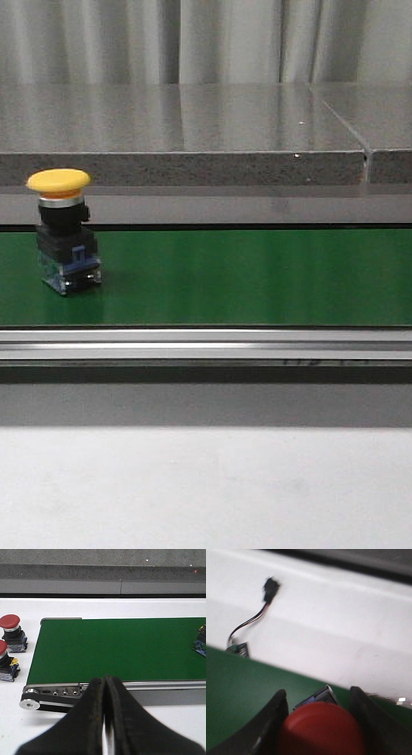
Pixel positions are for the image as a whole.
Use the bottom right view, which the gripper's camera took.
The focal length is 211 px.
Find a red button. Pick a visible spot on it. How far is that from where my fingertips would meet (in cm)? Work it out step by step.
Where the fingertips would meet: pixel (322, 705), depth ≈ 11.7 cm
Red button: pixel (322, 729), depth ≈ 8.4 cm
Forward = object depth − fingertip depth = 8.4 − 11.7 = -3.3 cm
Right of the fingertips ≈ -0.1 cm
Down from the fingertips ≈ 0.0 cm
Distance = √(forward² + right² + down²) = √((-3.3)² + (-0.1)² + 0.0²) = 3.3 cm
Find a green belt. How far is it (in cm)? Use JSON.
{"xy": [228, 699], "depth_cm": 25.8}
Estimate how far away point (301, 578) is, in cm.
35.4
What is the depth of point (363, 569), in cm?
34.2
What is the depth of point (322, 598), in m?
0.343
